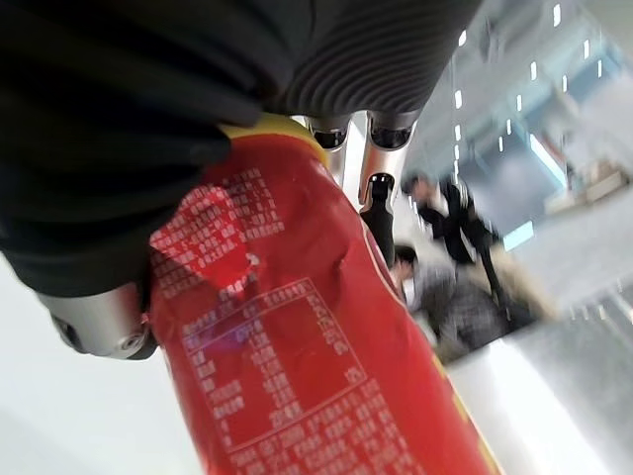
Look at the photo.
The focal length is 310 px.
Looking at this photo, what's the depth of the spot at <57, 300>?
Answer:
Looks like 0.068 m.
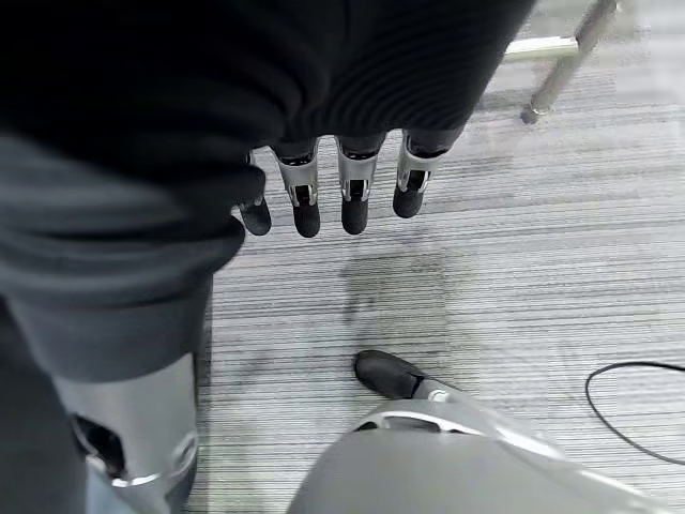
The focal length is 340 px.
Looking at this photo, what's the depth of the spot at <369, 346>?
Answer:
Looks like 0.619 m.
